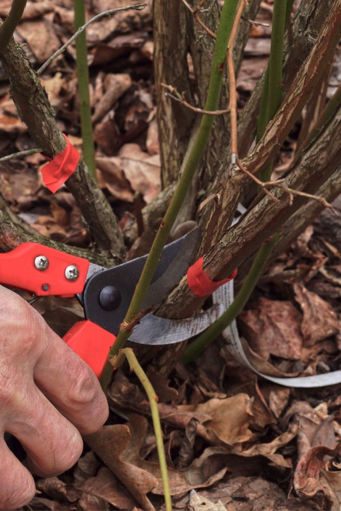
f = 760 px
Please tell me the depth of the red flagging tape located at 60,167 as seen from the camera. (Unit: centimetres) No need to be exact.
About 53 centimetres
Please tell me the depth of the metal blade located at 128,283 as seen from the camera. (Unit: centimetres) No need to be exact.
About 53 centimetres
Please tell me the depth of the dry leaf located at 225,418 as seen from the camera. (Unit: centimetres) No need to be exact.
About 58 centimetres
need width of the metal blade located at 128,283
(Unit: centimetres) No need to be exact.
About 3 centimetres
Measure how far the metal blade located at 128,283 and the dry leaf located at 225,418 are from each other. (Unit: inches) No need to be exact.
About 5 inches
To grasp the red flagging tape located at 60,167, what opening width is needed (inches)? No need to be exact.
About 1 inch
